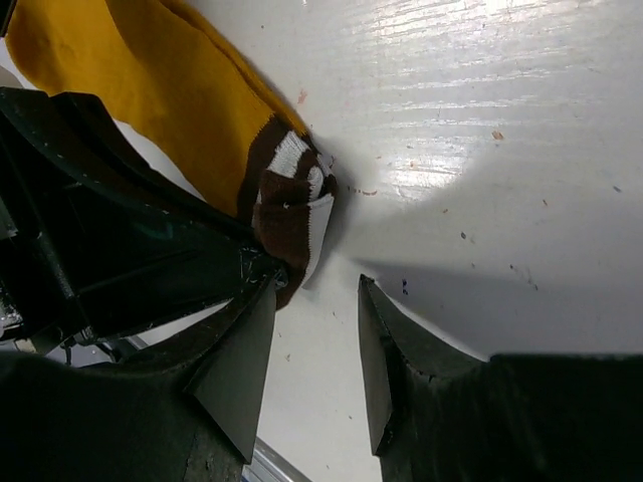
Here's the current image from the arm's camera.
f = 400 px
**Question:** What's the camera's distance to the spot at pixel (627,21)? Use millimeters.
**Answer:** Roughly 78 mm.

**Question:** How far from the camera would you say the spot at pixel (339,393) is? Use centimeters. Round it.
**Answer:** Close to 20 cm.

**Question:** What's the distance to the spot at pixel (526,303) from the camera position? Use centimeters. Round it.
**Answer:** Estimated at 11 cm.

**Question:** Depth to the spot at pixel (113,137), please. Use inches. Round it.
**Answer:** It's about 7 in away.

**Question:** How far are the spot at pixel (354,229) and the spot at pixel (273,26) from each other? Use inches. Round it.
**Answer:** 3 in

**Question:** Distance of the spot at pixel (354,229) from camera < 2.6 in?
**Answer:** No.

